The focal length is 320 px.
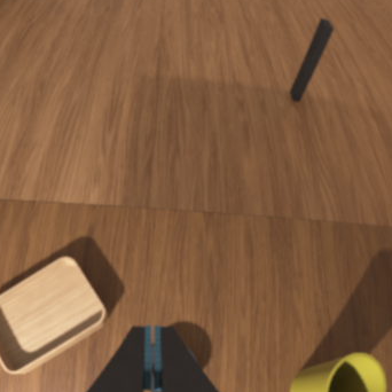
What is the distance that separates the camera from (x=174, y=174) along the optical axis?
124.1 centimetres

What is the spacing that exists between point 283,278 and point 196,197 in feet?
2.821

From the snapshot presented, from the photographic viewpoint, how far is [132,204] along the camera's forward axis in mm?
1153

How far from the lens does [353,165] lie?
1413 millimetres

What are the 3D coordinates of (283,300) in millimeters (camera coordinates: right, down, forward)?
(100, 114, 340)

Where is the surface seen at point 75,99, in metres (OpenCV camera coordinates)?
(-0.546, -0.457, 1.384)

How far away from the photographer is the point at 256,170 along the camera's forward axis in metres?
1.307

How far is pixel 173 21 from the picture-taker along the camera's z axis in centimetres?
181.4

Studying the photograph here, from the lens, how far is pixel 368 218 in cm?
127.9

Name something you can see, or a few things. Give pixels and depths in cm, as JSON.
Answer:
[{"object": "tray", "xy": [42, 316], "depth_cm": 29.1}, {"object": "cup", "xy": [345, 391], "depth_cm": 26.3}]

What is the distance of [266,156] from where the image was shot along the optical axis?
1351mm

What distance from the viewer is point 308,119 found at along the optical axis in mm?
1513
